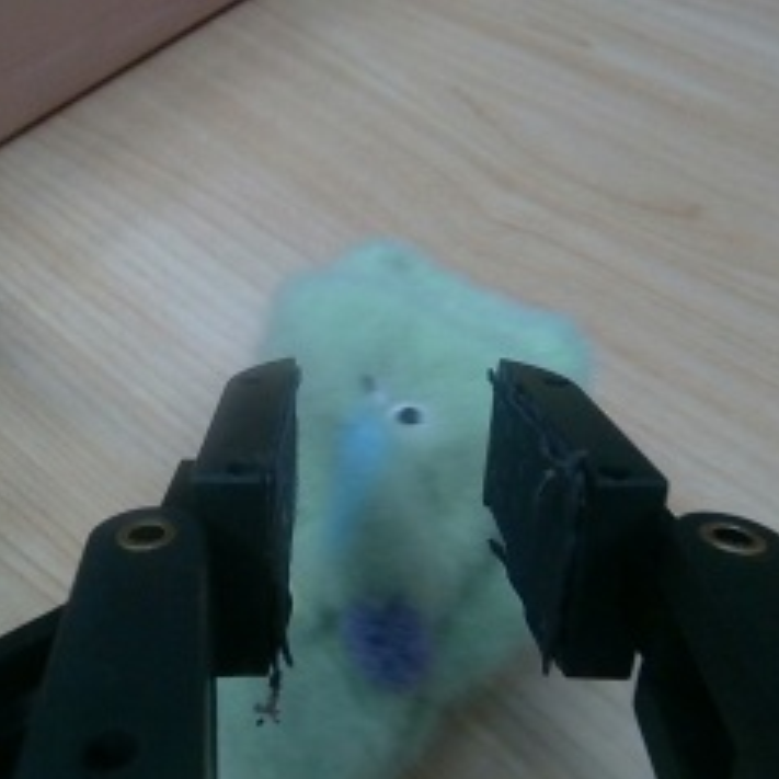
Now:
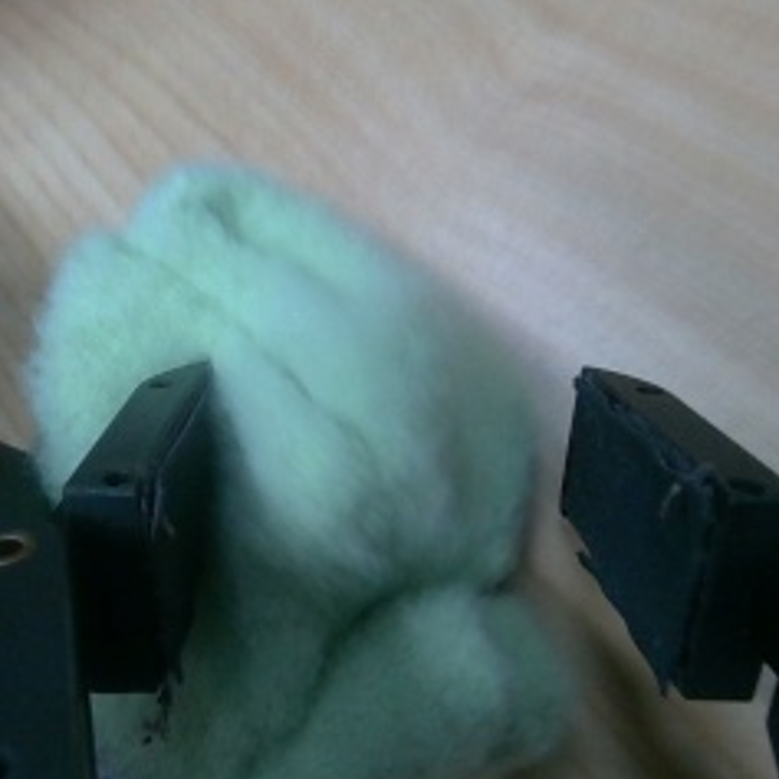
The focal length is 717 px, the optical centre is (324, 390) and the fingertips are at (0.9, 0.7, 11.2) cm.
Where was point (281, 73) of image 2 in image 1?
[325, 203]
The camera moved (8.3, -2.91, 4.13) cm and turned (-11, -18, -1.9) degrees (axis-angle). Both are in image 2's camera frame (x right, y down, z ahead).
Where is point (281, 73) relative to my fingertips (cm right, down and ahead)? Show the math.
Same point in image 1: (325, 203)
Lens distortion: small
Without the rotation = (325, 203) rotated by (11, 18, 1.9) degrees = (578, 34)
Disparity in x = 578 - 281 = 297 px
Pixels from centre = 578 - 324 = 254 px
Depth = (focal length · move right - pixels from centre · move ahead) / disparity = (717 · 8.3 - 254 · 4.13) / 297 = (5951.1 - 1049.02) / 297 = 4902.08 / 297 = 16.5 cm
Right of the camera = (x - centre x) · depth / focal length = (281 - 324) · 16.5 / 717 = -1.0 cm
Down from the camera = (y - centre y) · depth / focal length = (73 - 390) · 16.5 / 717 = -7.3 cm
Offset = (right, down, depth) - fingertips = (-1.0, -7.3, 16.5) - (0.9, 0.7, 11.2) = (-1.9, -8.0, 5.3) cm
Would the fingertips close on that exact spot? no
